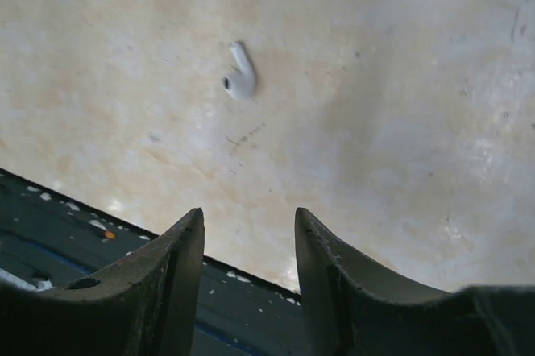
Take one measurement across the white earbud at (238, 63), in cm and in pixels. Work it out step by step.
Actual size ≈ 3.2 cm
Opposite edges: (238, 42), (238, 98)
Size in the image = 98 - 42 = 56 px
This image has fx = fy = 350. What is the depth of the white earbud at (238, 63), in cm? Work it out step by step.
Distance = focal length * actual size / size in the image = 350 * 3.2 / 56 = 20.0 cm
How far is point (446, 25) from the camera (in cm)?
15.6
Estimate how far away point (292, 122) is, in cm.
19.9
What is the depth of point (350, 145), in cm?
19.0
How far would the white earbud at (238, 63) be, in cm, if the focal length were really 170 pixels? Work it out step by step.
Distance = focal length * actual size / size in the image = 170 * 3.2 / 56 = 9.7 cm
